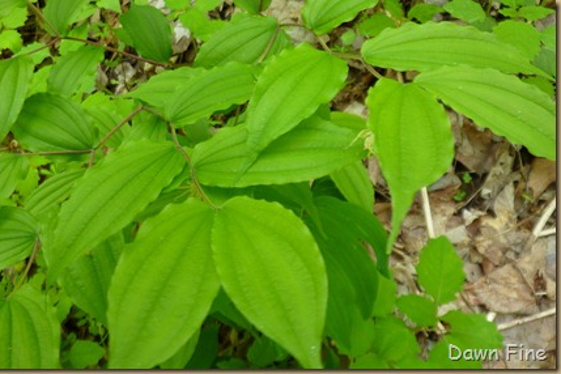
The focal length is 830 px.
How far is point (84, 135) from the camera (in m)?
0.597
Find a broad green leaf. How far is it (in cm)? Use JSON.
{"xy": [442, 49], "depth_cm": 49.3}
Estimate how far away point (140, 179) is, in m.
0.489
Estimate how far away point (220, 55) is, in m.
0.613
